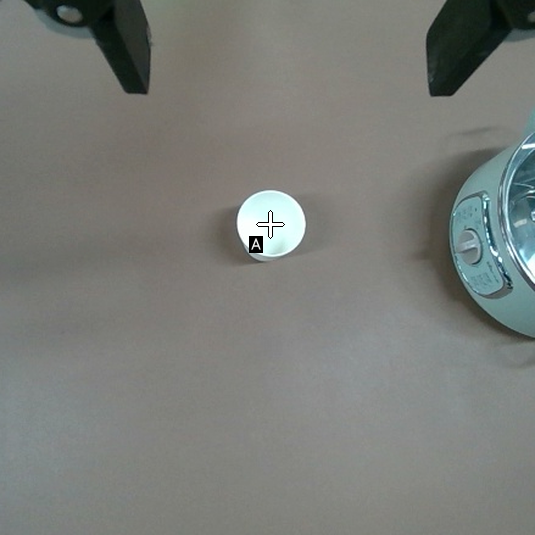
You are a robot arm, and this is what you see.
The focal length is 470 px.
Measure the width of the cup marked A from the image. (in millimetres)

Approximately 78 mm.

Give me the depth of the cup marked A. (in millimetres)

Approximately 557 mm.

